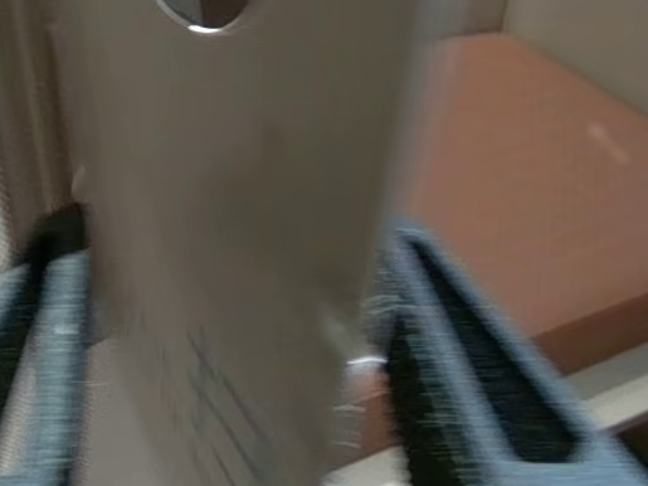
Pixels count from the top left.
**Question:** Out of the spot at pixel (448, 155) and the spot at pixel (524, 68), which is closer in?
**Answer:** Going with the spot at pixel (448, 155).

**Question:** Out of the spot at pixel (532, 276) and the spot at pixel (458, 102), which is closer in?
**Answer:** Going with the spot at pixel (532, 276).

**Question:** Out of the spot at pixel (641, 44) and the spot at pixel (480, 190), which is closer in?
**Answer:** Going with the spot at pixel (480, 190).

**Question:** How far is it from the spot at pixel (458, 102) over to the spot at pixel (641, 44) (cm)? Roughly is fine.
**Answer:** About 19 centimetres, straight-line.

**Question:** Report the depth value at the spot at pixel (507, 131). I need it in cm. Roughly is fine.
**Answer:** It's 90 centimetres away.

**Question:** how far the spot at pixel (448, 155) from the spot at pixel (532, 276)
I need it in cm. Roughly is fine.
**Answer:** Approximately 18 centimetres.

